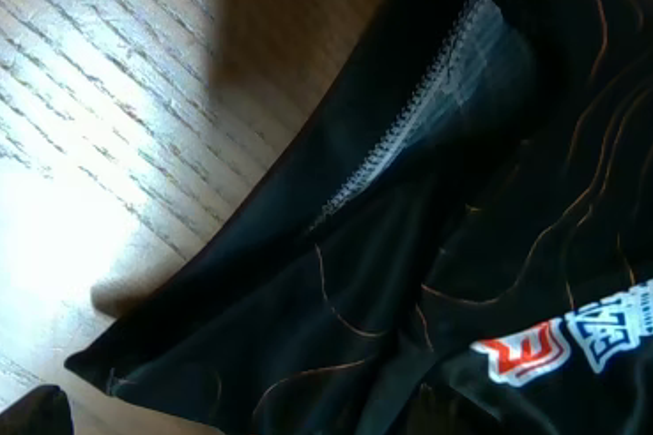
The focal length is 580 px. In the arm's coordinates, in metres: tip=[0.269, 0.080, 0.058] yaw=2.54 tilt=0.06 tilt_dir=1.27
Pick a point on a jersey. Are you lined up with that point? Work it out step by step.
Jersey: at (521, 193)
Where the gripper would land: (234, 205)
Gap right in the image ≈ 0.070 m
Gap up in the image ≈ 0.013 m
Image right, in the arm's axes = (cos(yaw), sin(yaw)) = (cos(2.54), sin(2.54)) = (-0.824, 0.566)
Image up, in the arm's axes = (-sin(yaw), cos(yaw)) = (-0.566, -0.824)
Move = gap right × image right + gap up × image up = 0.070 × (-0.824, 0.566) + 0.013 × (-0.566, -0.824) = (-0.065, 0.029) m
Goal = tip + move = (0.269, 0.080) + (-0.065, 0.029) = (0.204, 0.109) m
Length of the move = √((-0.065)² + 0.029²) = 0.071 m
Lined up (within 0.02 m)? 0.071 ≥ 0.02, so no
